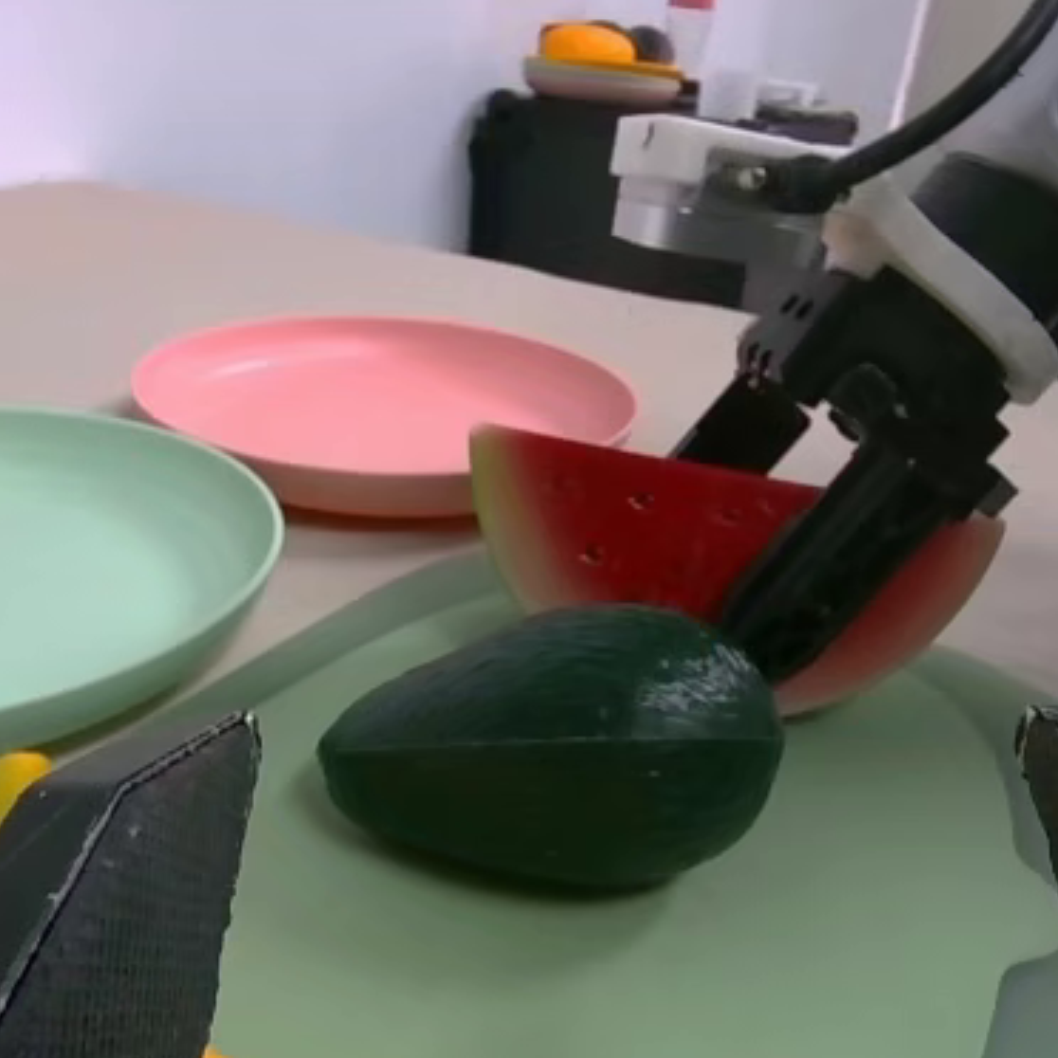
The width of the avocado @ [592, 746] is 5.4 centimetres.
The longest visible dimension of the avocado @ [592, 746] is 8.9 centimetres.
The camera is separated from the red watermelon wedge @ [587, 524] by 27.1 centimetres.
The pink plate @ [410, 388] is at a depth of 49.5 centimetres.
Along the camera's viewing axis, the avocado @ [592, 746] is 20.5 centimetres out.
